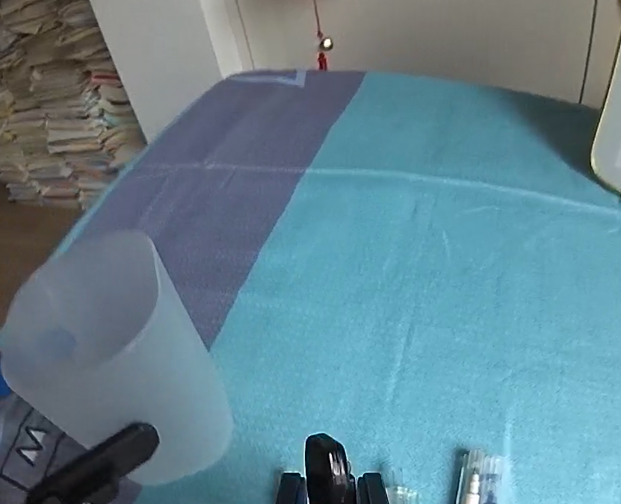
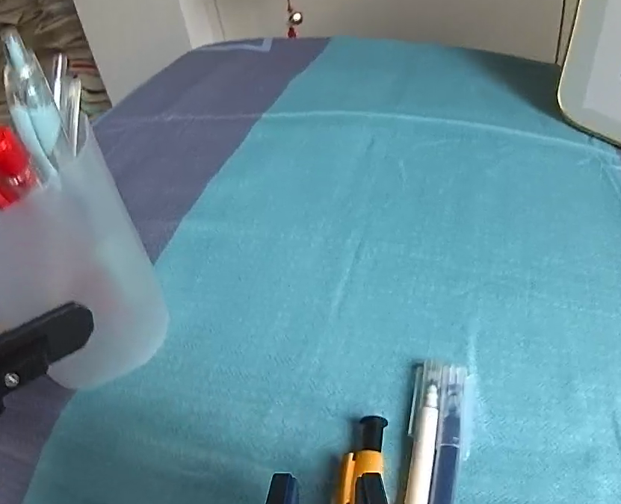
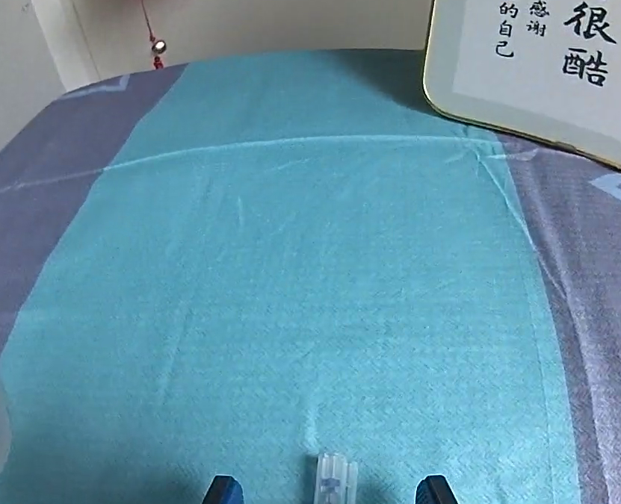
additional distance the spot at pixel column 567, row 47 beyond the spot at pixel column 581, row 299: 2.3in
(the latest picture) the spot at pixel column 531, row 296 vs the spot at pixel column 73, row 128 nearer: the spot at pixel column 531, row 296
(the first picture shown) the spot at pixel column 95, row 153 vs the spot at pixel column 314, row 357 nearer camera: the spot at pixel column 314, row 357
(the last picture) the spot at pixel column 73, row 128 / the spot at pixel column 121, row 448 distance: 12.4in
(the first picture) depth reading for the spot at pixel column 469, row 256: 10.3in
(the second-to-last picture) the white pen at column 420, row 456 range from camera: 5.3in
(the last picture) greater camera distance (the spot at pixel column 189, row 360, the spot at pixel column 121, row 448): the spot at pixel column 189, row 360
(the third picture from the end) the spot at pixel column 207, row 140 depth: 16.0in
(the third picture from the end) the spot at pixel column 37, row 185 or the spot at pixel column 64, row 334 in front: the spot at pixel column 64, row 334
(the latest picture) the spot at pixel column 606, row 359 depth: 5.9in
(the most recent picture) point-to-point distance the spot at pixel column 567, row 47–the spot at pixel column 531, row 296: 6.6in
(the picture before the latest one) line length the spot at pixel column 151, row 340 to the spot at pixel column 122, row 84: 29.9in
